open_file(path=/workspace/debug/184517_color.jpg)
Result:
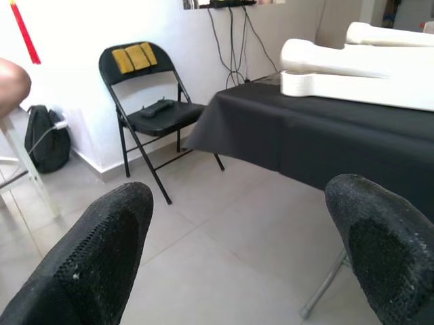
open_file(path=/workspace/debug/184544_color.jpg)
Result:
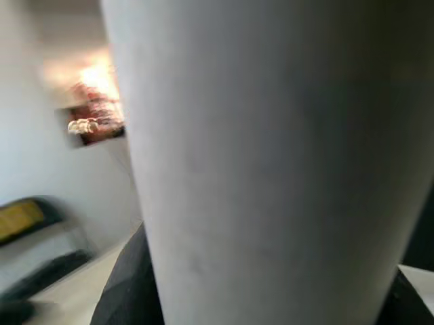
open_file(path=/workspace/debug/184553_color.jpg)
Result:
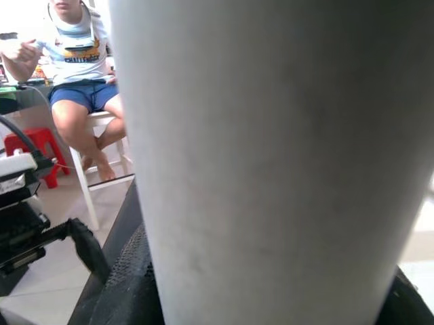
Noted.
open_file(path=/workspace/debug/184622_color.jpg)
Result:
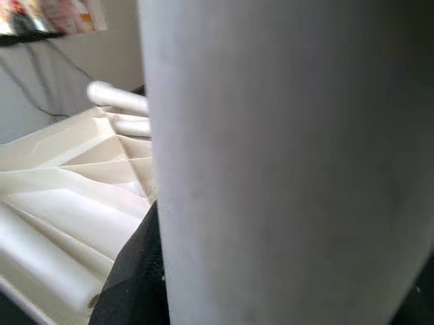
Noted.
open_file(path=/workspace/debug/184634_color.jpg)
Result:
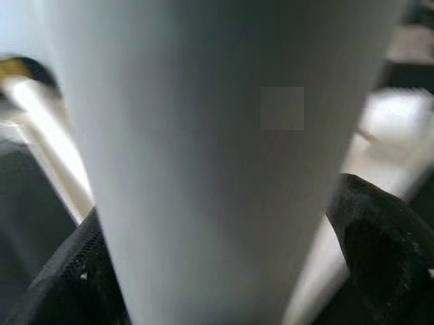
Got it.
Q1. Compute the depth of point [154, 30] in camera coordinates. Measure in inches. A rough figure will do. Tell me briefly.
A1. Around 2 inches.

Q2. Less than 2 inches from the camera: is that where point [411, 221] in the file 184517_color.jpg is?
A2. nope

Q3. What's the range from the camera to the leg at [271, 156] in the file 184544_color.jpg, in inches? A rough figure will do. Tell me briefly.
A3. Its depth is about 2 inches.

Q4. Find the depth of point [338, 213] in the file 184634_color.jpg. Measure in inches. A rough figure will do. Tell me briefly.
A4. Roughly 3 inches from the viewpoint.

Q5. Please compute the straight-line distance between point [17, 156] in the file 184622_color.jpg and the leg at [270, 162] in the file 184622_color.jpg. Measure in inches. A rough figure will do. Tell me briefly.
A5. The distance is about 17 inches.

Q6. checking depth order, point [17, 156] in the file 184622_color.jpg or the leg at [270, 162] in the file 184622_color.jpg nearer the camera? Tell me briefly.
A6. Should be the leg at [270, 162] in the file 184622_color.jpg.

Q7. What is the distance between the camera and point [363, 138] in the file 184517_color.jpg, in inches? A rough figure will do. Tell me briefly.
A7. The camera is 15 inches from point [363, 138] in the file 184517_color.jpg.

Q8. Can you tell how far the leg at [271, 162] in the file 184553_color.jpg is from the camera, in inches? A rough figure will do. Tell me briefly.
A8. 2 inches, roughly.

